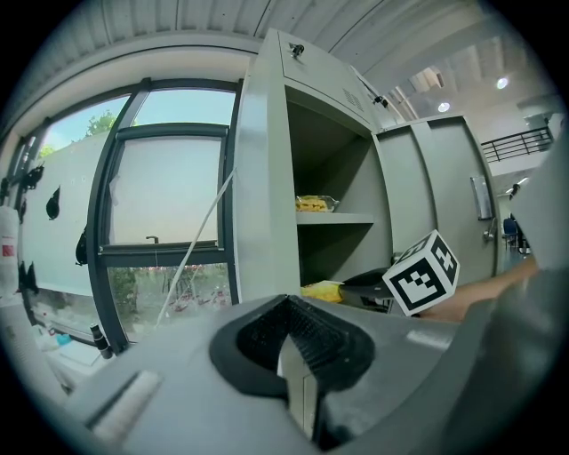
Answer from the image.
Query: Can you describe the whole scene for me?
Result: A fisheye view from a gripper looks into an indoor space with a tall metal cabinet standing open beside large dark-framed windows. Yellow items sit on the cabinet's shelves, and a cube with black-and-white square markers is in front of it, near someone's arm. Ceiling lights and a dark railing can be seen in the background on the right.
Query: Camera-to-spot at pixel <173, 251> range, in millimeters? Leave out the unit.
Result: 594
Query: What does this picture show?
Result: It shows a gripper's wide-angle view of an open metal cabinet with yellow items inside, next to large windows and a cube printed with black-and-white markers.
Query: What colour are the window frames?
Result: The window frames are dark grey.
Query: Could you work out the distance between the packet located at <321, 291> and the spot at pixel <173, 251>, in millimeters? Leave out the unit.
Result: 754
